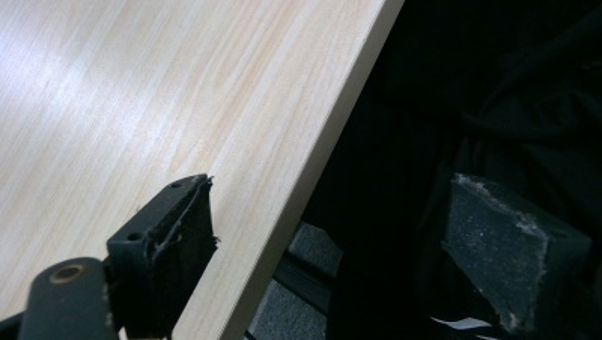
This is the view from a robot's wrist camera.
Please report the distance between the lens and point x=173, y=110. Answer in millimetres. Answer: Around 172 millimetres.
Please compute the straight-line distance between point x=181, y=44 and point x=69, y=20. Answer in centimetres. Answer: Around 14.0 centimetres.
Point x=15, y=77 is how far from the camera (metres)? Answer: Around 0.267 metres.
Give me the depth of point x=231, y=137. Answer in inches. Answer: Around 5.9 inches.
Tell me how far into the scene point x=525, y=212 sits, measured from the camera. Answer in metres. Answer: Around 0.068 metres.
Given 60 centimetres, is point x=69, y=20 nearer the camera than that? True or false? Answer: True.
